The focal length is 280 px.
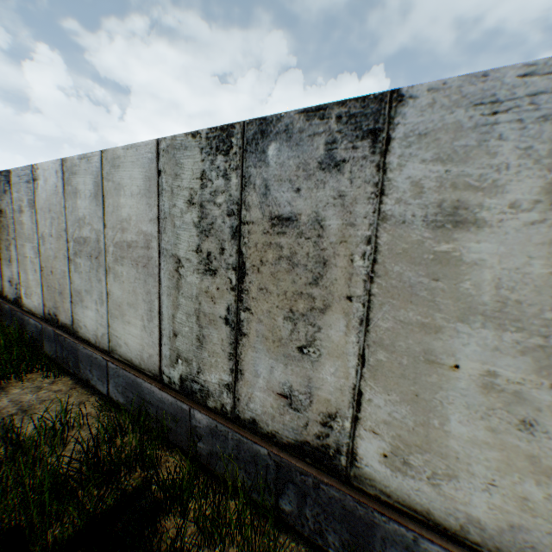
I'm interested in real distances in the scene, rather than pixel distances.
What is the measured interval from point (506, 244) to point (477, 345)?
2.04 ft

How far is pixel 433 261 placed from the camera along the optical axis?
1772mm

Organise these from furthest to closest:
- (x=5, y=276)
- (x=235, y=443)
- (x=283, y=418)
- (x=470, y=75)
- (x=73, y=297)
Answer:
1. (x=5, y=276)
2. (x=73, y=297)
3. (x=235, y=443)
4. (x=283, y=418)
5. (x=470, y=75)

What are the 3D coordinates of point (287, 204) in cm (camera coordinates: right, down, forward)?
(10, -59, 229)

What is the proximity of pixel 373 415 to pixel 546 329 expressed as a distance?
1208 millimetres

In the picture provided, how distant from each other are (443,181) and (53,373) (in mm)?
6679

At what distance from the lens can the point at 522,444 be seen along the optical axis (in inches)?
64.0

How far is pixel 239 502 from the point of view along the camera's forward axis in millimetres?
2564

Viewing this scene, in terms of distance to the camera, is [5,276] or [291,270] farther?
[5,276]

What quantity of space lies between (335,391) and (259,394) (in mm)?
814

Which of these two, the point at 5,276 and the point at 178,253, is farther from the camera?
the point at 5,276

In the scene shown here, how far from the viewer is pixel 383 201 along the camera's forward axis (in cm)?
189

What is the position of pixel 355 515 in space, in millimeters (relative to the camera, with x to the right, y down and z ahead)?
(639, 1917, 2211)

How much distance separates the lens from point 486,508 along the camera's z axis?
1758 mm

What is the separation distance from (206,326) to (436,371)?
7.05 feet

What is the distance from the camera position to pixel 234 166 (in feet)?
8.37

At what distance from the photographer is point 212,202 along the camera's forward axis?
8.99 ft

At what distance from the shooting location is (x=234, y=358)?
280cm

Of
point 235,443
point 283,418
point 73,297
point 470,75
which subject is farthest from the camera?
point 73,297

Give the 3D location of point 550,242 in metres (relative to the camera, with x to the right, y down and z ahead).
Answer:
(1.46, -0.18, 1.47)

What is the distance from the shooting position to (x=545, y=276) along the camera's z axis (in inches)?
58.9

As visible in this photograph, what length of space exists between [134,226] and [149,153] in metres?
0.91

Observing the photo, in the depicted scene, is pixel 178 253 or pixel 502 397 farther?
pixel 178 253
